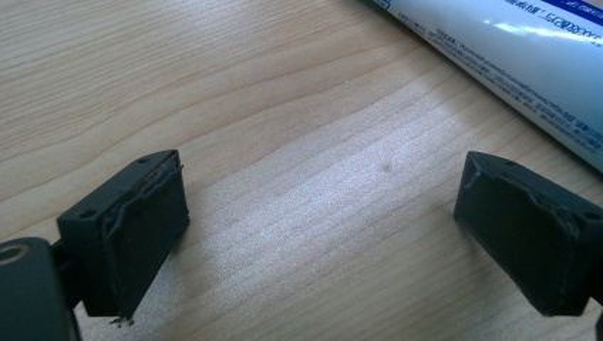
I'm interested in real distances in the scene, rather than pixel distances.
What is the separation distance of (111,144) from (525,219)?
12.8 centimetres

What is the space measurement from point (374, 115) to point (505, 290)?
7.2cm

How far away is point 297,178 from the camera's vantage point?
10.8cm

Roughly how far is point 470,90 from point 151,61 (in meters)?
0.13

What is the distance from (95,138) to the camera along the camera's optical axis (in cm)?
11.2

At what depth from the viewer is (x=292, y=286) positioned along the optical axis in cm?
9.4

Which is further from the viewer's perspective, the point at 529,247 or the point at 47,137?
the point at 47,137

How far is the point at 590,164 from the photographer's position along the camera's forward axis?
0.354ft

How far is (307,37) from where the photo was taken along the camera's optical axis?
13.3 cm

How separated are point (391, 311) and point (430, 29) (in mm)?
106

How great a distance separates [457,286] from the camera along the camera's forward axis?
0.10 m

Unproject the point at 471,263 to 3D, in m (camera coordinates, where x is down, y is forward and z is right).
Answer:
(0.030, 0.098, 0.055)

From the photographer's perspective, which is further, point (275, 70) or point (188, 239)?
point (275, 70)

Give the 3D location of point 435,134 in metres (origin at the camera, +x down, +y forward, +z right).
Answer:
(-0.013, 0.116, 0.051)

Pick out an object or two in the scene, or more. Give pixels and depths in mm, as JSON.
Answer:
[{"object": "toothpaste tube", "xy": [525, 49], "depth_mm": 102}]

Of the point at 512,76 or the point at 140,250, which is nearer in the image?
the point at 140,250

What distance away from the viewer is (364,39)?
133 mm

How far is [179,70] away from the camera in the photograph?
0.410 ft
